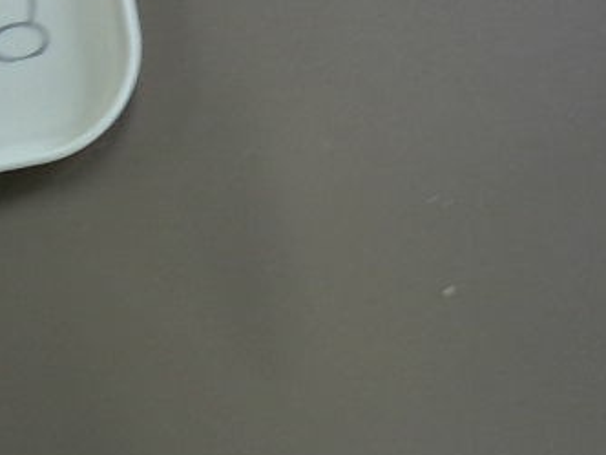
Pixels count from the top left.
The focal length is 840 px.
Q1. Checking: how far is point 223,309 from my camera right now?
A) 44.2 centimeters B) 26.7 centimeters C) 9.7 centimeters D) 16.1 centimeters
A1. B

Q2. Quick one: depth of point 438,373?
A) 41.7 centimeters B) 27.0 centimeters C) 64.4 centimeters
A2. B

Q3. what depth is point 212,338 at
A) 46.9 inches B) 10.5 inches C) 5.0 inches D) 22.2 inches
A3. B

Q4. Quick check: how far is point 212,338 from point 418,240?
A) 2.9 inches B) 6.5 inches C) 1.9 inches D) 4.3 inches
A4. A

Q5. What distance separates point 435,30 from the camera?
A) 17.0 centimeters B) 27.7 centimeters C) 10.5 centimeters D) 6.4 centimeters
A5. B

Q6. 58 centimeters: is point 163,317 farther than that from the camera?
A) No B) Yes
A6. A

